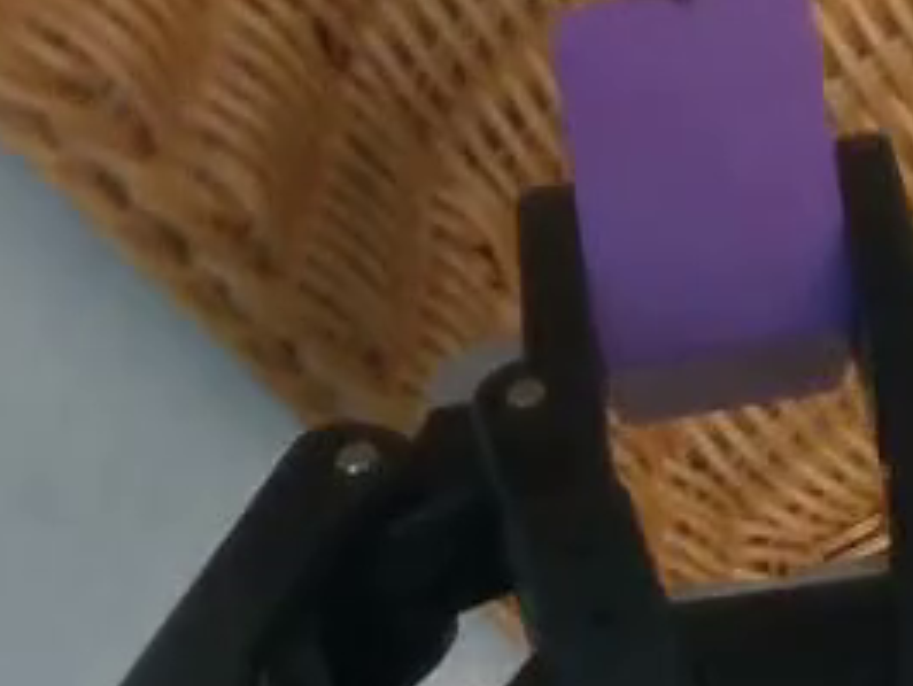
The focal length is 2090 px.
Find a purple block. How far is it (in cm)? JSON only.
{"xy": [704, 170], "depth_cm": 19.9}
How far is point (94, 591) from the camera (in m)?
0.408
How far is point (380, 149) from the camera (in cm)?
34.0
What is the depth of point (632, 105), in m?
0.200
